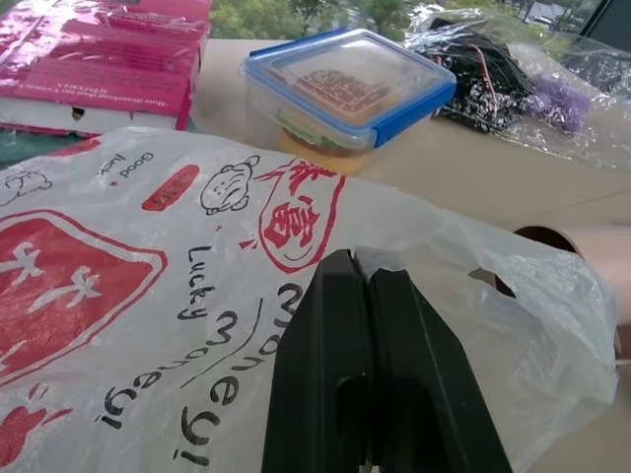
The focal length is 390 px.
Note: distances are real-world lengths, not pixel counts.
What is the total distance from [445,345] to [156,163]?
16.3cm

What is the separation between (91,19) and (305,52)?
0.196 metres

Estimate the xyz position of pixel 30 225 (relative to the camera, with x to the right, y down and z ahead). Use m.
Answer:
(-0.116, -0.005, 0.156)

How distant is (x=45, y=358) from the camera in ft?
0.387

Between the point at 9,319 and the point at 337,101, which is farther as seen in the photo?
the point at 337,101

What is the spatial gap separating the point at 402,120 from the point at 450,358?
0.976ft

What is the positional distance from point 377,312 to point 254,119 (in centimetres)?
32.8

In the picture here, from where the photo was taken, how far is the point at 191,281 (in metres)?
0.137

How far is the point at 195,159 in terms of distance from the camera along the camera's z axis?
18.2 cm

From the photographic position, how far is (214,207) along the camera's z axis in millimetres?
159

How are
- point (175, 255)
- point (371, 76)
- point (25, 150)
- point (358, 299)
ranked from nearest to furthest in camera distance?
point (358, 299), point (175, 255), point (25, 150), point (371, 76)

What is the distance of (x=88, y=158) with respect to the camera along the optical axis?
187 mm

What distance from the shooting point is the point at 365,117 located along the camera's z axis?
308 millimetres

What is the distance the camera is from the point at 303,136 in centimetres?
31.8

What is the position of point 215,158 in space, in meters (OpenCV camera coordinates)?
(-0.046, -0.037, 0.180)

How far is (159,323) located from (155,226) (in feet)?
0.155

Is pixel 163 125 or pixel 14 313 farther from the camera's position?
pixel 163 125

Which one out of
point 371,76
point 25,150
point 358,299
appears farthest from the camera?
point 371,76

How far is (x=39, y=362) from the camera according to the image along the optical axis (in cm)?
11.7

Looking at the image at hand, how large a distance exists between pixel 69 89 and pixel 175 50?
107 mm

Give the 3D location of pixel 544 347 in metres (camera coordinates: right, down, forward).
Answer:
(0.055, 0.027, 0.092)

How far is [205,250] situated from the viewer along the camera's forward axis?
14.5cm
